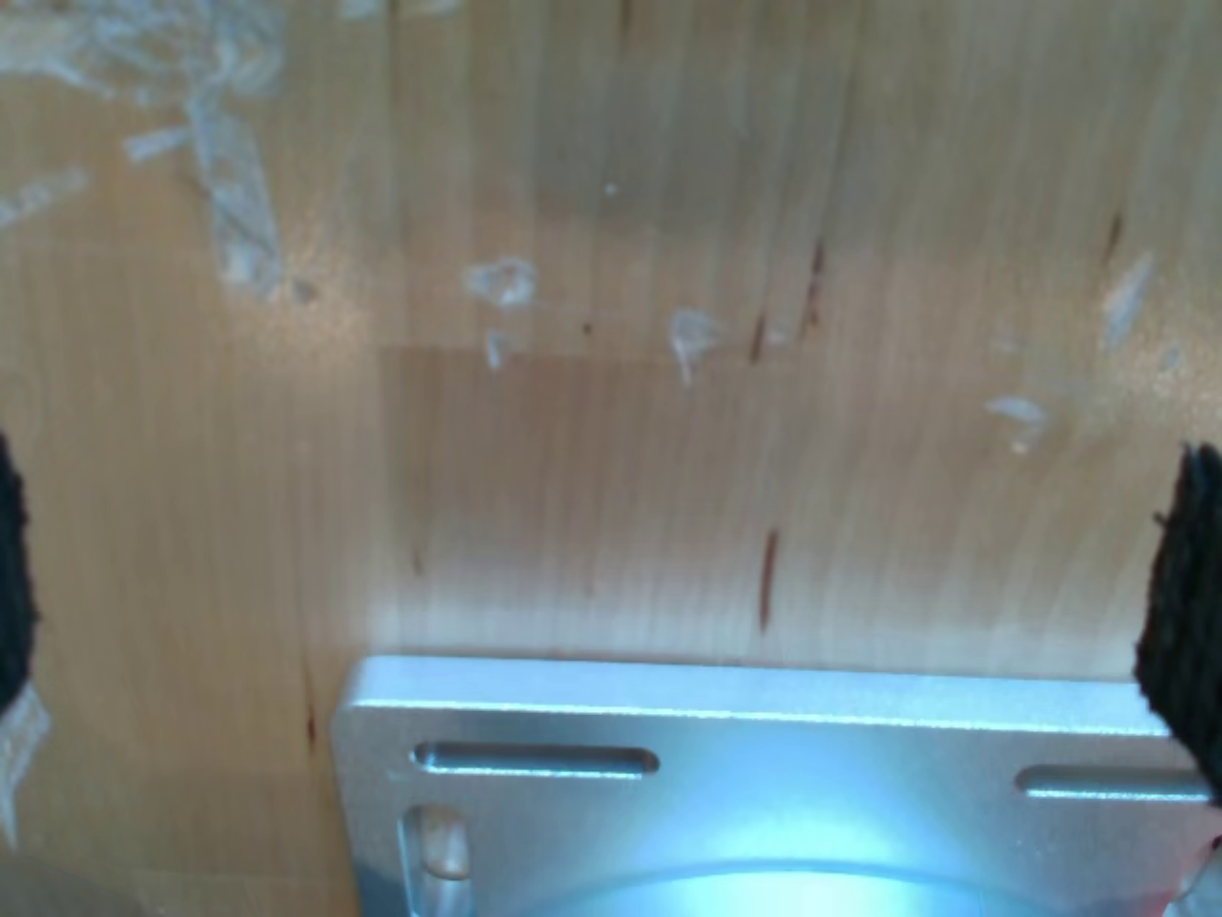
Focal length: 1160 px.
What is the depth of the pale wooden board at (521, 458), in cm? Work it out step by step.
True size ≈ 12.7 cm
Edges: (20, 458), (1175, 458)
Size in pixels = 1175 − 20 = 1155 px
Depth = focal length × true size ÷ size in pixels = 1160 × 12.7 ÷ 1155 = 12.8 cm
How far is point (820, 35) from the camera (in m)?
0.102
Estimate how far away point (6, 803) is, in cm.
16.7
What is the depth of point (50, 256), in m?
0.116
